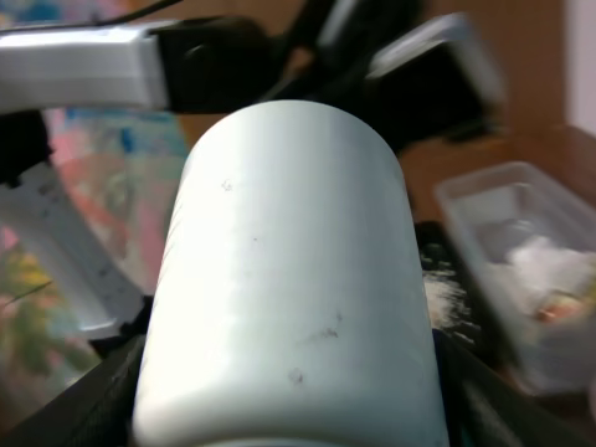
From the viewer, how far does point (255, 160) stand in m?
0.092

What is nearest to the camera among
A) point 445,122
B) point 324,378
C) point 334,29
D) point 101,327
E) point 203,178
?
point 324,378

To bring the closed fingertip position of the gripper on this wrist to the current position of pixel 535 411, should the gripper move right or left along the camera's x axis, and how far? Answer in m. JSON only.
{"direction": "right", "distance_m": 0.043}

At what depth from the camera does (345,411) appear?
2.56 inches

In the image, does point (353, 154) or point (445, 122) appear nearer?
point (353, 154)

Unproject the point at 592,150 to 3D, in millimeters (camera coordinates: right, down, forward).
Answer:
(541, -134, 760)

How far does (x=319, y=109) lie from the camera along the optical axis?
102mm

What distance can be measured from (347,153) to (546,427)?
0.211 ft

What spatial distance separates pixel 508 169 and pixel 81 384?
643 mm

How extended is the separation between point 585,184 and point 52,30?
770 mm

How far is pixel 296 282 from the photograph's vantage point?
2.93 inches

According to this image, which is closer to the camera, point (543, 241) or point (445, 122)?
point (445, 122)

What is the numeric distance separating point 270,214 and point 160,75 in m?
0.218

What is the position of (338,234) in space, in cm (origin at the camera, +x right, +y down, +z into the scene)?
(0.8, 0.2, 8.3)

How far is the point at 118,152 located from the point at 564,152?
101.9cm

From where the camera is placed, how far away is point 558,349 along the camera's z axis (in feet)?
1.197

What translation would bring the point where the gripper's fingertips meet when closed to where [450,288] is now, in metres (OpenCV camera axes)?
(0.214, 0.056, 0.471)

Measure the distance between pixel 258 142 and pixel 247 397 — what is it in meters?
0.056

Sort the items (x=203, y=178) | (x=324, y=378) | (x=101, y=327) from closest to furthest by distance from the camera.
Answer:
(x=324, y=378) → (x=203, y=178) → (x=101, y=327)

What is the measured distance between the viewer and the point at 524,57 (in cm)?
82.6

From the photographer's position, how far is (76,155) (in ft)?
3.442

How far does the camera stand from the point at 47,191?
0.378m

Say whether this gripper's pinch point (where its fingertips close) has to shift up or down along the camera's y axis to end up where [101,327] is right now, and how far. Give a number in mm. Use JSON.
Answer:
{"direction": "down", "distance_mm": 79}

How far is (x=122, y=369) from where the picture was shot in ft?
0.275

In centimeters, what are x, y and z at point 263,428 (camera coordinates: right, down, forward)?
(-0.5, 3.3, 6.3)

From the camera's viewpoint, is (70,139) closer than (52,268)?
No

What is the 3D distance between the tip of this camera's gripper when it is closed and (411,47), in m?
0.138
